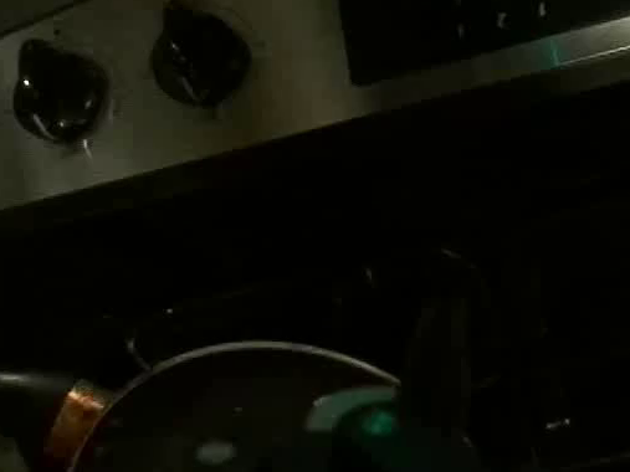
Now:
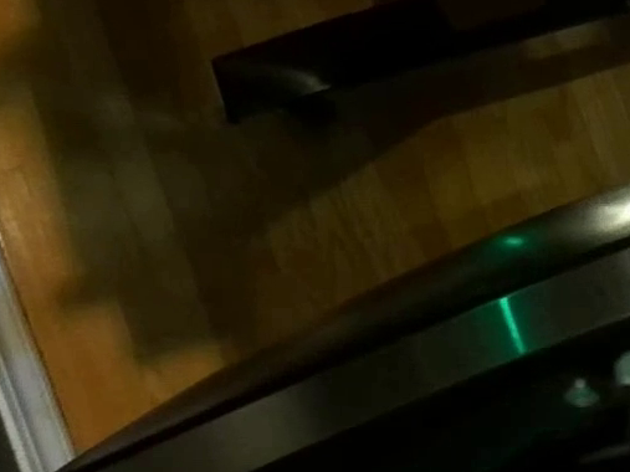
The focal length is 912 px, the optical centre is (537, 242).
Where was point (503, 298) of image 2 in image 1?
out of view
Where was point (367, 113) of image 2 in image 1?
out of view
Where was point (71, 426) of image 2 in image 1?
hidden
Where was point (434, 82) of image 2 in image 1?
out of view
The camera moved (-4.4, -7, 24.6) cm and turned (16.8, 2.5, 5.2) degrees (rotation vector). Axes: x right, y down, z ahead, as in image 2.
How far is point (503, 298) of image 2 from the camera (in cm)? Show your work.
Match in image 1: out of view, so can't triangulate
Estimated depth ≈ 24.0 cm
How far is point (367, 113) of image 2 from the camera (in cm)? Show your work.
Match in image 1: out of view, so can't triangulate
Estimated depth ≈ 109.8 cm
